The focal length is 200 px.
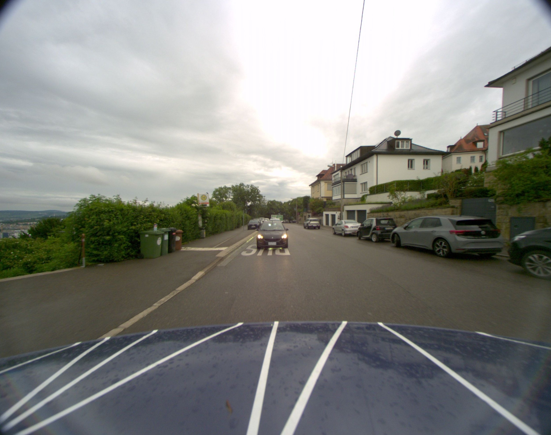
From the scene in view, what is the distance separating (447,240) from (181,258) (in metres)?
9.74

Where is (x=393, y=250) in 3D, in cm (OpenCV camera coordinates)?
(562, 159, 953)

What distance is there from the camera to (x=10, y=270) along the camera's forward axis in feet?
64.4

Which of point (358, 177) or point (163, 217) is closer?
point (163, 217)

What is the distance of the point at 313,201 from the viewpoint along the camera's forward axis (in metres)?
45.1

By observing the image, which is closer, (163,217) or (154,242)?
(154,242)

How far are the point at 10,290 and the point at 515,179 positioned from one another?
57.0ft

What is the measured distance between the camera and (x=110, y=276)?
558 cm

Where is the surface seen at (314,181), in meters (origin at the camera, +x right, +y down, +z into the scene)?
(12.74, -11.59, 65.55)

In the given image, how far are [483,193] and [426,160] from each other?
921 inches

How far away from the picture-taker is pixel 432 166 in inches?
1217

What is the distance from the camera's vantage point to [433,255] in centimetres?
817

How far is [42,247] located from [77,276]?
26225 millimetres

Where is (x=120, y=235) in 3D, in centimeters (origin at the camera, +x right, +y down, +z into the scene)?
(-499, 58, 654)

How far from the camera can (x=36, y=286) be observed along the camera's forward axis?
476cm

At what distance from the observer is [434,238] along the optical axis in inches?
299

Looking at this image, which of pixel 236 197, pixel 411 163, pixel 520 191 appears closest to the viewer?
pixel 520 191

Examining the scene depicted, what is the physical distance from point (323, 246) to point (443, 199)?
872 cm

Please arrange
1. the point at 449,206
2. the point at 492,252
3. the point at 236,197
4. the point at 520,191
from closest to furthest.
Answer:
the point at 492,252 → the point at 520,191 → the point at 449,206 → the point at 236,197

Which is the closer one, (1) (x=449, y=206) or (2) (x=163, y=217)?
(2) (x=163, y=217)

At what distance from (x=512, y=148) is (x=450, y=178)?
636cm

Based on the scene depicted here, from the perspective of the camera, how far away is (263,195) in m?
73.3

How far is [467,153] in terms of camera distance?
152 ft
